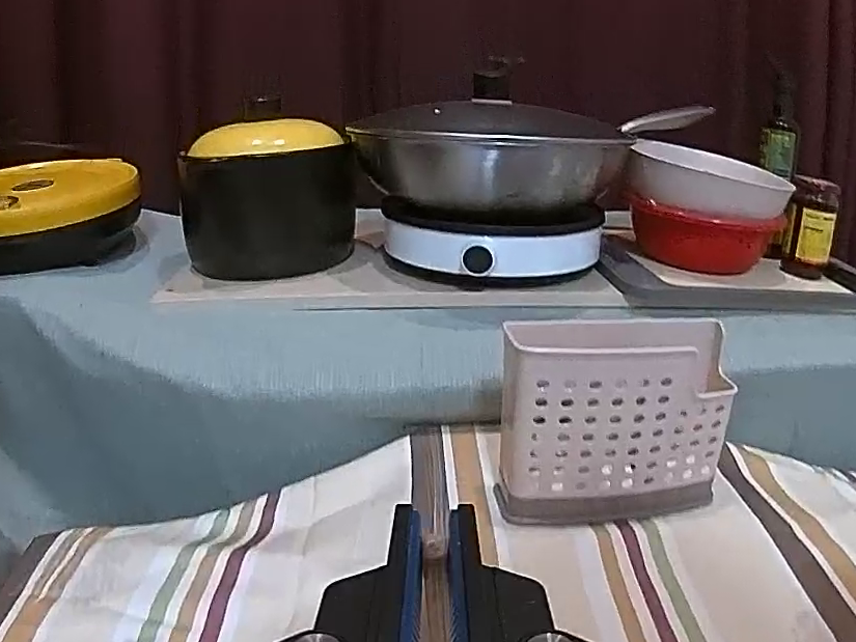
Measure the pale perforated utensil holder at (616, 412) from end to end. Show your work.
True span ~ 15.9 cm
Edge pixels: (616, 321), (616, 518)
Span in pixels = 518 - 321 = 197 px
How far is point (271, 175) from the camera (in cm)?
64.8
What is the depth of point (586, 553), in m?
0.457
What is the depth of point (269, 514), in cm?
53.7
